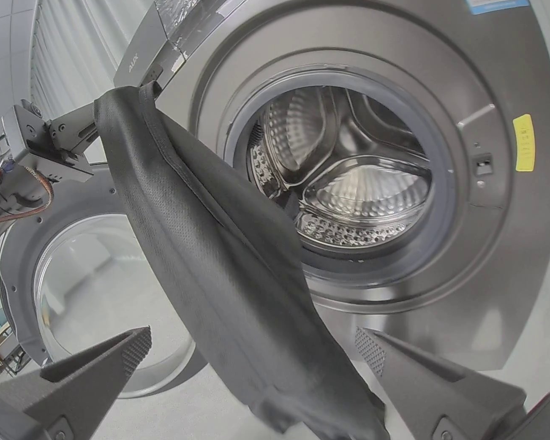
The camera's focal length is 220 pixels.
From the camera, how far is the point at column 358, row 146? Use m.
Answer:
approx. 0.504 m
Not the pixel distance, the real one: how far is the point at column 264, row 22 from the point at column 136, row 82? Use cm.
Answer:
approx. 24.8 cm
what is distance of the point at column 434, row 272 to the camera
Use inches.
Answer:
approx. 10.5 in
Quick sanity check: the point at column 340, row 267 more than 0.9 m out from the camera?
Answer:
no
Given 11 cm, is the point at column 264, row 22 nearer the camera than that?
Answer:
no
